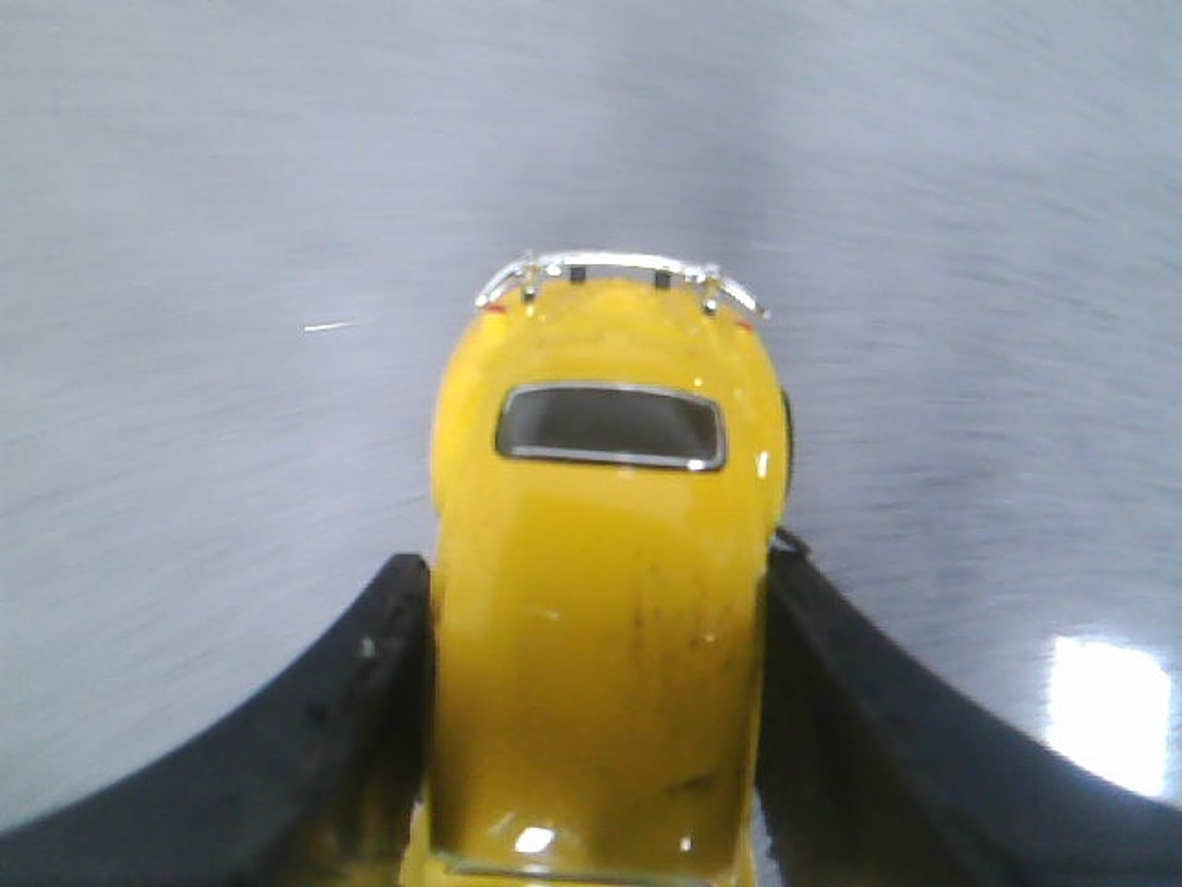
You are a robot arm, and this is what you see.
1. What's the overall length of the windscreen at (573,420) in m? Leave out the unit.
0.029
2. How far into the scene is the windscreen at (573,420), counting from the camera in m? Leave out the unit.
0.116
